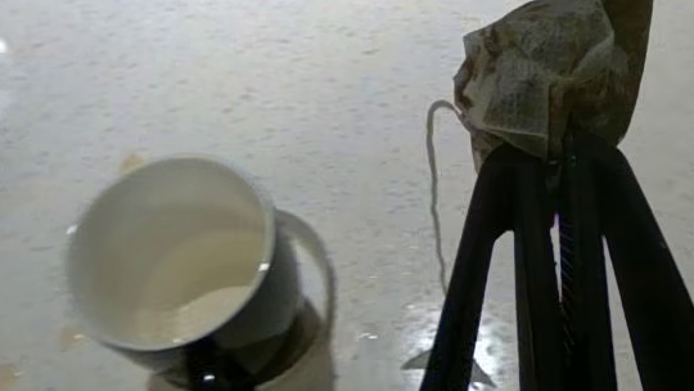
Relative to the camera, pixel <499, 71> sits at a depth of 11.9 cm.
The depth at pixel <445, 144> is 46.2 cm.
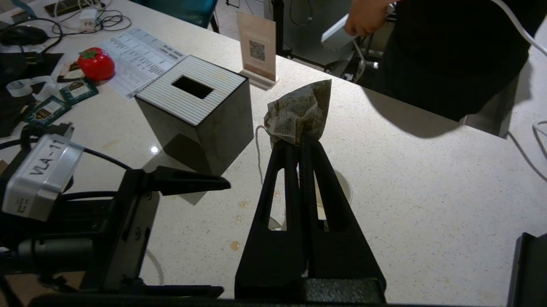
Relative to the camera, pixel <400, 228> sits at a depth of 44.6 cm.
The depth at pixel <127, 154> is 55.9 cm.
